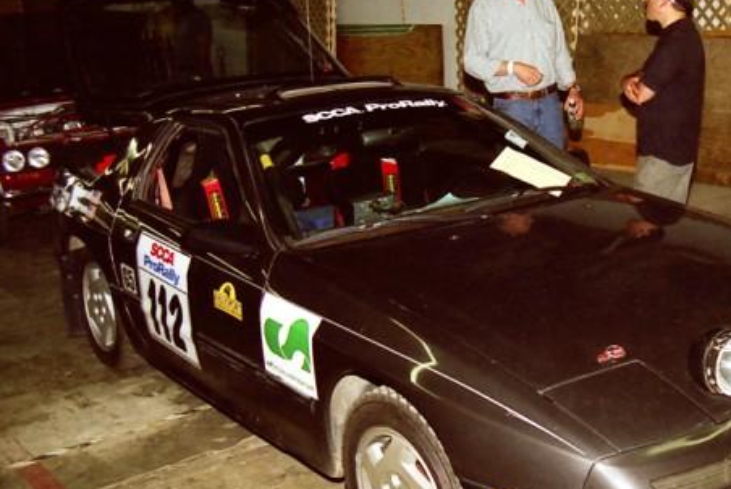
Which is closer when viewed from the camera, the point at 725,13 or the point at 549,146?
the point at 549,146

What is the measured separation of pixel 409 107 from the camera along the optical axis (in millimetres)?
3601

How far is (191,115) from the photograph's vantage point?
3.66 metres

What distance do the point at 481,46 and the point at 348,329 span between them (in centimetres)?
330

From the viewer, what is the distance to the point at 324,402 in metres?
2.79

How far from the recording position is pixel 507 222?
3133mm

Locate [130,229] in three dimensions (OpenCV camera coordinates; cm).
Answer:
(-100, -6, 395)

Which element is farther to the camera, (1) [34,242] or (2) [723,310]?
(1) [34,242]

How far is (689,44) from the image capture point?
423cm

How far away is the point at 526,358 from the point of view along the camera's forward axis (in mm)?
2264

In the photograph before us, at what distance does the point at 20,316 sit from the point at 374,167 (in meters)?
3.25

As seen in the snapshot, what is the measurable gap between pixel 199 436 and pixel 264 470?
1.64 feet

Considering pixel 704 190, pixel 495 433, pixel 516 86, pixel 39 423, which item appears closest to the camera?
pixel 495 433

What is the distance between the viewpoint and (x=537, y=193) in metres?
3.43

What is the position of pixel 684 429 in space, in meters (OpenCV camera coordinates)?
(0.79, 0.46, 2.05)

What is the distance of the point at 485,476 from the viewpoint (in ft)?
7.18

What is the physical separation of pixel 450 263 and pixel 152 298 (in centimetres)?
154

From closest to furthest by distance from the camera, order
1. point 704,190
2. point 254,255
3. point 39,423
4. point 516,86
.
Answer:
point 254,255 → point 39,423 → point 516,86 → point 704,190

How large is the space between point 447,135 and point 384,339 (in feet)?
4.52

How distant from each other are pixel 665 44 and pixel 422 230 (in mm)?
2026

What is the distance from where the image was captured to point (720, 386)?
2.14 m

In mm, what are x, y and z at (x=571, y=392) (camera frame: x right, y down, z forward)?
(519, 374, 2130)
